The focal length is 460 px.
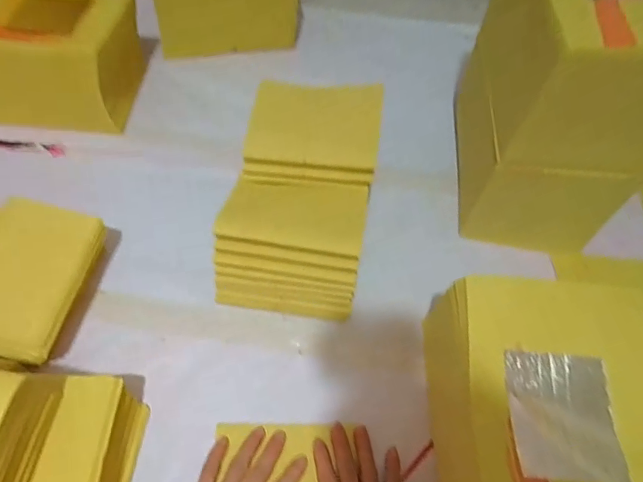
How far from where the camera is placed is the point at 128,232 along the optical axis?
64.3 centimetres

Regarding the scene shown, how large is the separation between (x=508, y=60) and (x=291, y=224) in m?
0.29

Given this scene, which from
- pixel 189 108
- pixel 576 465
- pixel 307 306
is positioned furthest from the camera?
pixel 189 108

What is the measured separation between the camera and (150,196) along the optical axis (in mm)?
653

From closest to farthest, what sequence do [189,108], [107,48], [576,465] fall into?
[576,465], [107,48], [189,108]

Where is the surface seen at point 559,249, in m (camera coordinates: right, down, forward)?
(0.311, 0.011, 0.638)

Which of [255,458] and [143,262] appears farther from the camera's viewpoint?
[143,262]

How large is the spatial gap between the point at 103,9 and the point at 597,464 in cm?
76.0

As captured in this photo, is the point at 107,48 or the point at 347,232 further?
the point at 107,48

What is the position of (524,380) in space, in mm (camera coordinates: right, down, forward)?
(172, 120, 412)

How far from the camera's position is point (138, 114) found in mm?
698

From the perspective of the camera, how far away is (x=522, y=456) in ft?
1.25

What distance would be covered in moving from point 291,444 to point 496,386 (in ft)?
0.71

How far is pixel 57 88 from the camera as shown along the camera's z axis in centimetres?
56.8

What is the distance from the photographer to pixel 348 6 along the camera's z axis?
93.1 centimetres

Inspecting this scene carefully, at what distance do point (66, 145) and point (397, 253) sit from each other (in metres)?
0.51

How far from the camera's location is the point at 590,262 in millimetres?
638

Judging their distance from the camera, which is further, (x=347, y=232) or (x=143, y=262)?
(x=143, y=262)

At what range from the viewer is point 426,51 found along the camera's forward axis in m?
0.80

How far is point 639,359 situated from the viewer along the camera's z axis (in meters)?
0.42

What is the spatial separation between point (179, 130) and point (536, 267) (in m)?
0.53

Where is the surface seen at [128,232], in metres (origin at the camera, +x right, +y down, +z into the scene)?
(-0.277, -0.013, 0.642)

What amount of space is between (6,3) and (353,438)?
2.510 feet
